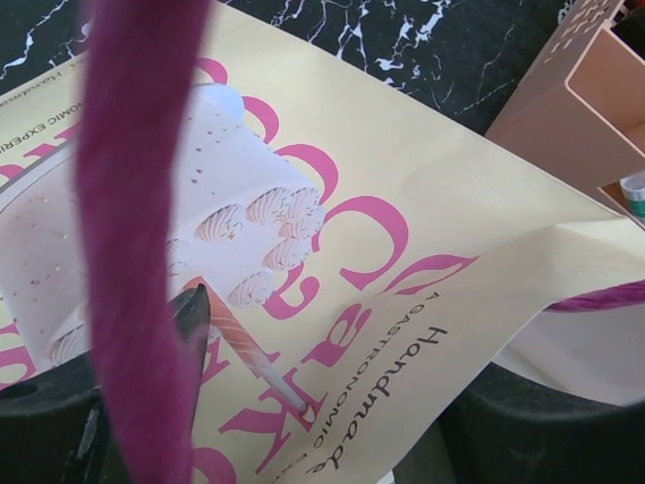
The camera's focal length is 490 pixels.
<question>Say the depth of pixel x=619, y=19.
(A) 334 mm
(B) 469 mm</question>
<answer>(B) 469 mm</answer>
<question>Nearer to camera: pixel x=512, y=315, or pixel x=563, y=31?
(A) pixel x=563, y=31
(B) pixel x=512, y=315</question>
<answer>(B) pixel x=512, y=315</answer>
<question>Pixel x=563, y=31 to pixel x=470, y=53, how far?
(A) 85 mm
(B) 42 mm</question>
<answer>(A) 85 mm</answer>
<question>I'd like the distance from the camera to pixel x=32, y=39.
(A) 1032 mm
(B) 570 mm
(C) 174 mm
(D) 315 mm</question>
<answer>(D) 315 mm</answer>
